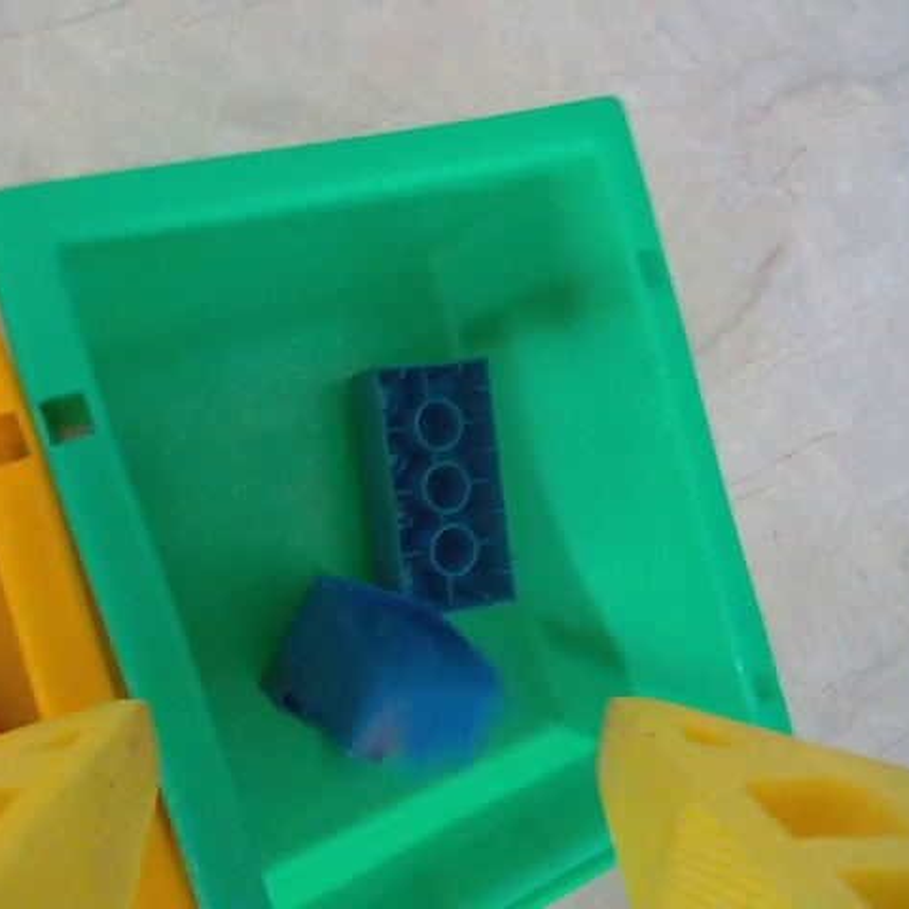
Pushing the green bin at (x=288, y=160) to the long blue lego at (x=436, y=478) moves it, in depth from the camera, farther
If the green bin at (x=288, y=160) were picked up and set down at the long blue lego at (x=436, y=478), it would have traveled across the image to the right.
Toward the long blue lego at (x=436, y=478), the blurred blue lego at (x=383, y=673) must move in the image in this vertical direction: up.
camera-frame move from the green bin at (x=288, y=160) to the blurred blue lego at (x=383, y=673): 0.02 meters right, 0.10 meters down and 0.04 meters forward
